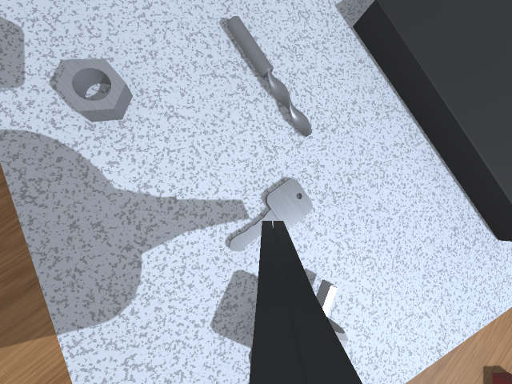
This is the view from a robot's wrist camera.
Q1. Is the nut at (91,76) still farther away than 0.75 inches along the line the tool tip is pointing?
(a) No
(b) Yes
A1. b

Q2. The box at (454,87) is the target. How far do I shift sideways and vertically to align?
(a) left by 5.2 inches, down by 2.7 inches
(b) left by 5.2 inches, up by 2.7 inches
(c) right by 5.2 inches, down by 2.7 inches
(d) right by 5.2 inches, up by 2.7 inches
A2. d

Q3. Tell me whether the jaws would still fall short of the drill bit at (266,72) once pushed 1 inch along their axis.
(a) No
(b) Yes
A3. b

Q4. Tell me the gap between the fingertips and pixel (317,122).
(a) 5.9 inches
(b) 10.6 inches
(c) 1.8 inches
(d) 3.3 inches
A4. d

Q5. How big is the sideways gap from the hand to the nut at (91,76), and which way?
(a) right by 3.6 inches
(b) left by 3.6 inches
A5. b

